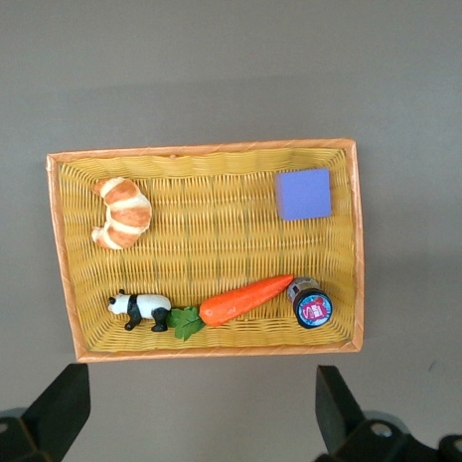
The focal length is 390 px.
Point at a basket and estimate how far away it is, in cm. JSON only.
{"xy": [218, 237], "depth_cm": 55.9}
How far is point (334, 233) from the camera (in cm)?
53.5
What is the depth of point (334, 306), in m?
0.555
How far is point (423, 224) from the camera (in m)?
0.560
